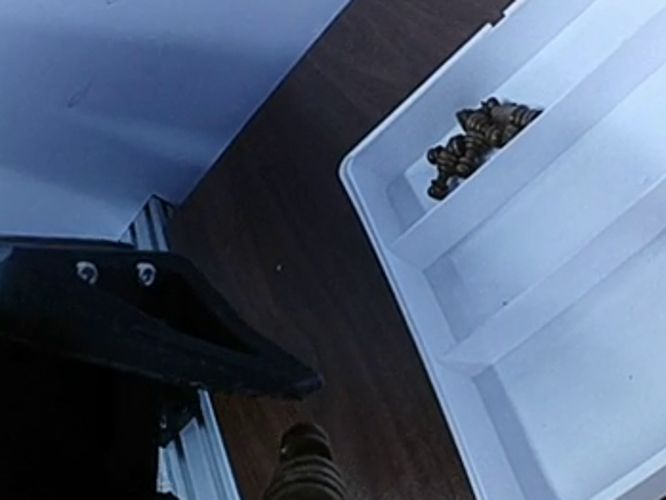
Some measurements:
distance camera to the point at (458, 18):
46.4 cm.
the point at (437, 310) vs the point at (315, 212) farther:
The point at (315, 212).
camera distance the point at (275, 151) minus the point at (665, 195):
30.3 cm.
